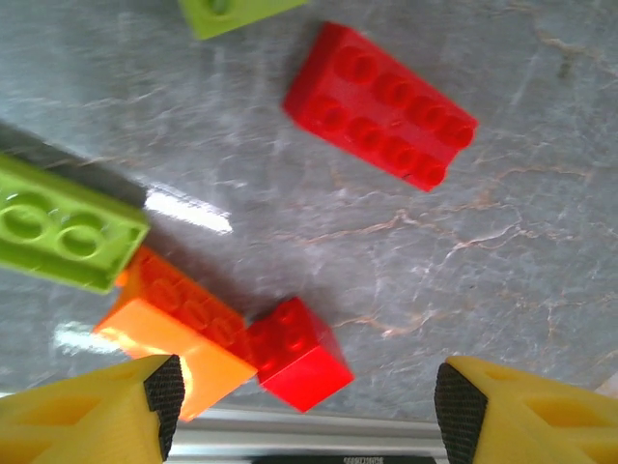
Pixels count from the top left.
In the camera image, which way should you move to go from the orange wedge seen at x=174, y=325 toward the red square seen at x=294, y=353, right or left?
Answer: right
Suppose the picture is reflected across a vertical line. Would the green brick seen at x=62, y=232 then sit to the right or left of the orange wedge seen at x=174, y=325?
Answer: right
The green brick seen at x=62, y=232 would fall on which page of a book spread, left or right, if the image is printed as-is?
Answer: left
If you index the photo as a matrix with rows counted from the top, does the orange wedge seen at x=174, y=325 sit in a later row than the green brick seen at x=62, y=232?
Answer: yes
